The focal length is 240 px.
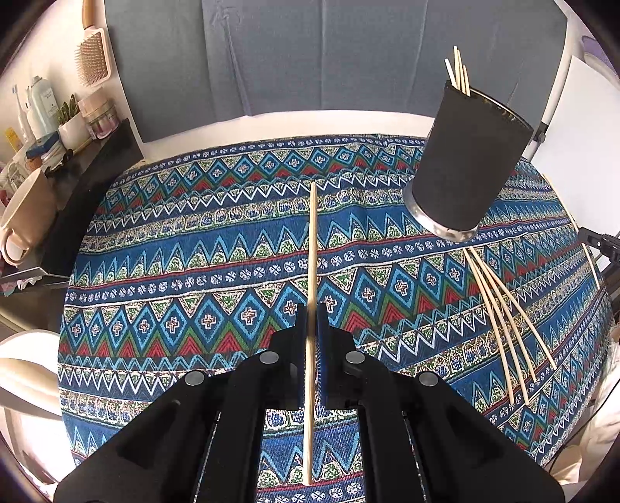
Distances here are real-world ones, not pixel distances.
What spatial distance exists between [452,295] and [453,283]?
14 mm

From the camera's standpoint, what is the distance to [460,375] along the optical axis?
0.167 metres

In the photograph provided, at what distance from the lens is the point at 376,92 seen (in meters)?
0.399

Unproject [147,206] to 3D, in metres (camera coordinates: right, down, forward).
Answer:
(-0.223, -0.064, 0.271)

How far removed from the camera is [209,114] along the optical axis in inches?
15.07

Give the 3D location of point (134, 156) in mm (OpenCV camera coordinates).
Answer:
(-368, -201, 371)

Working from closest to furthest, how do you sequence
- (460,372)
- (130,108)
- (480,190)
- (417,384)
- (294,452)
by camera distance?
(417,384), (294,452), (460,372), (480,190), (130,108)

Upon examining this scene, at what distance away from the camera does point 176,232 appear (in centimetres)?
24.5

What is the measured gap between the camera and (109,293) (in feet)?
0.642

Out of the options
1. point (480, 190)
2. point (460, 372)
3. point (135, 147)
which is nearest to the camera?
point (460, 372)

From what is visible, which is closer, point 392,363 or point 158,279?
point 392,363

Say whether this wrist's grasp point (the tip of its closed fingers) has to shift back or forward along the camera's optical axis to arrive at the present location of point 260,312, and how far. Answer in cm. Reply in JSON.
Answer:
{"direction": "forward", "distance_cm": 7.0}

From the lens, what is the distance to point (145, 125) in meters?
0.354

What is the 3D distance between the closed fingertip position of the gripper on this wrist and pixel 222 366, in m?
0.102

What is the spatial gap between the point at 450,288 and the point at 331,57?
42.2 centimetres

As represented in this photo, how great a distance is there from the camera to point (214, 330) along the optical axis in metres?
0.189

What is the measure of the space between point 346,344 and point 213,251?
18.9cm

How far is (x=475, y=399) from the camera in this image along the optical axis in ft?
0.496

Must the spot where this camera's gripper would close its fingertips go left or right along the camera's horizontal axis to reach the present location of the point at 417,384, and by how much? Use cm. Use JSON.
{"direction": "right", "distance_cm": 3.5}

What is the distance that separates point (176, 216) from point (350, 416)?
0.925 ft

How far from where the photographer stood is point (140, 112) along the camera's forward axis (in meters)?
0.325

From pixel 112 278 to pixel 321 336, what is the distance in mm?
259

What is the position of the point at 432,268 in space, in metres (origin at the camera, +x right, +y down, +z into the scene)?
(0.132, 0.017, 0.232)

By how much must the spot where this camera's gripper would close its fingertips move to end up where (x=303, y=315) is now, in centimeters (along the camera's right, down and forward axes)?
(-0.2, -0.5, -1.9)

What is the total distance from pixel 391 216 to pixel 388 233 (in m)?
0.027

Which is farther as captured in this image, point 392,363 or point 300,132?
point 300,132
